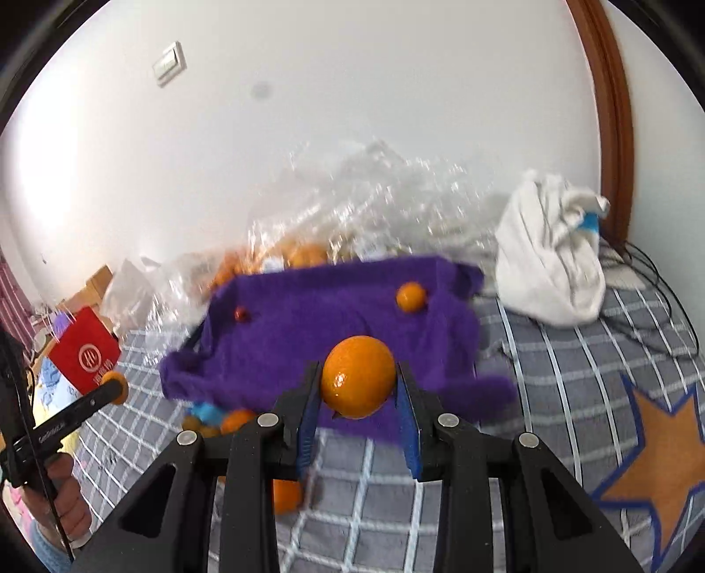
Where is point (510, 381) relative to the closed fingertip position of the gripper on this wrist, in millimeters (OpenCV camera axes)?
(106, 21, 35)

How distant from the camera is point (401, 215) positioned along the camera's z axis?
15.43 inches

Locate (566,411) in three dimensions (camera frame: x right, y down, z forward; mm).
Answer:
(168, 89, 158)

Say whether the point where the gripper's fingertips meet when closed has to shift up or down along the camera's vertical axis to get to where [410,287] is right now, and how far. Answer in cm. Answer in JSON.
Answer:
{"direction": "up", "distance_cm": 5.0}

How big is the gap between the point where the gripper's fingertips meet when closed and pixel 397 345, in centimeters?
14.6

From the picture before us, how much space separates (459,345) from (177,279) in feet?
1.621

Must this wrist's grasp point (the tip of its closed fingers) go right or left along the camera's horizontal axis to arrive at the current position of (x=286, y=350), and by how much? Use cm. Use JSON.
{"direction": "left", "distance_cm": 8.5}

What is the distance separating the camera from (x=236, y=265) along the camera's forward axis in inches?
19.69

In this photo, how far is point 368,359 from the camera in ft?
0.346

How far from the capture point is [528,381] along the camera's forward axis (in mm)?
191

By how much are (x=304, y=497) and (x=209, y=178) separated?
579 mm

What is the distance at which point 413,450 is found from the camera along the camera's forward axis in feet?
0.229

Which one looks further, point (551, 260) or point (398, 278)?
point (398, 278)

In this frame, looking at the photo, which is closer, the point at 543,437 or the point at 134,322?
the point at 543,437

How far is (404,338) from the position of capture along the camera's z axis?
0.275 meters

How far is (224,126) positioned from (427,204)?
1.342 feet

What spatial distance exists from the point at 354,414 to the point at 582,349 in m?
0.238

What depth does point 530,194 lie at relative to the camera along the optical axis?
0.254 meters

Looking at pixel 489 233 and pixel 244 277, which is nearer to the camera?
pixel 489 233

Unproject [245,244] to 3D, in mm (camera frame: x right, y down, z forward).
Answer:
(-216, -106, 483)

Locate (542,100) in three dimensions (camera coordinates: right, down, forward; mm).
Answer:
(305, -331, 278)

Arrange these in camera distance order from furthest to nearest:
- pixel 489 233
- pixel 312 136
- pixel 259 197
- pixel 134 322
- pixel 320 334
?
pixel 134 322 → pixel 259 197 → pixel 312 136 → pixel 489 233 → pixel 320 334

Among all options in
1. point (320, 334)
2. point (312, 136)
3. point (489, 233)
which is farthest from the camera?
point (312, 136)

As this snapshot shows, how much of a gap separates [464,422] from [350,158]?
0.434m

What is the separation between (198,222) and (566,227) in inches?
27.06

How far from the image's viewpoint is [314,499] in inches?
6.63

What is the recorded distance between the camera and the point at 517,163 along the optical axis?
36.2 cm
